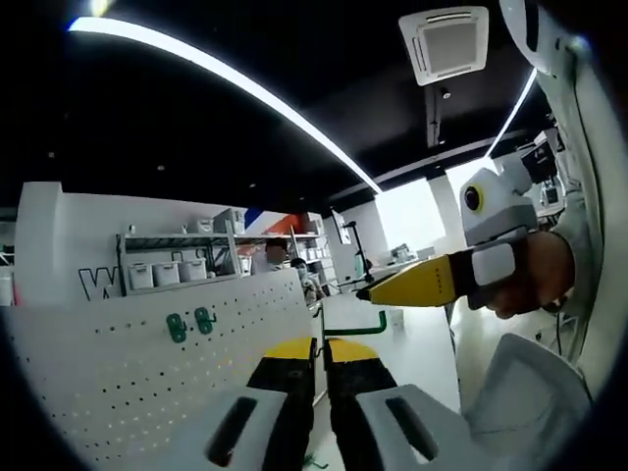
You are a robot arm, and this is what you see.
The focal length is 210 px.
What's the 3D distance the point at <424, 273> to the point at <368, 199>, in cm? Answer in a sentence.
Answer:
The real-world distance between the point at <424, 273> and the point at <368, 199> is approximately 604.0 centimetres.
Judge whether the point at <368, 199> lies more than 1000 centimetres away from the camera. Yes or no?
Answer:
no
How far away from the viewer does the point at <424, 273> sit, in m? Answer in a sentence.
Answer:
Measured from the camera, the point at <424, 273> is 0.109 metres away.
